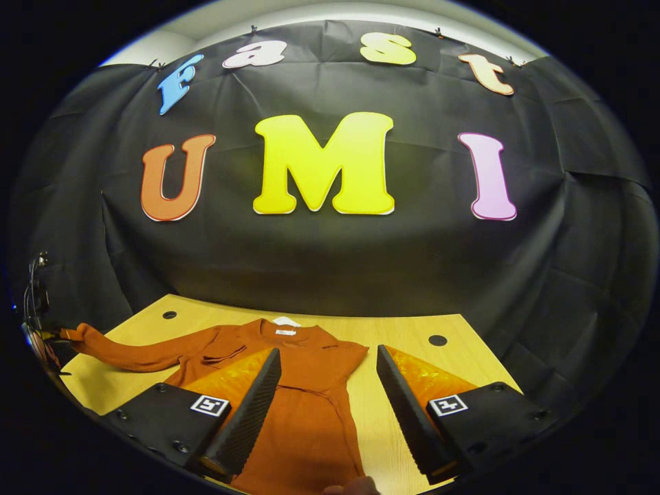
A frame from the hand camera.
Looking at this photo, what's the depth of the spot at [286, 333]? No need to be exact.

534 millimeters

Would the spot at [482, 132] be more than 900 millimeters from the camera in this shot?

nope

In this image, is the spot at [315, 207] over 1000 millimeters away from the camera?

nope

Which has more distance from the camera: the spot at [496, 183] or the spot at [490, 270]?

the spot at [490, 270]

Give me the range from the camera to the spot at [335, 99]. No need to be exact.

480 millimeters

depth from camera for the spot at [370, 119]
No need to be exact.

482 millimeters

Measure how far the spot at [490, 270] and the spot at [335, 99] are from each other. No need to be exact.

738 millimeters

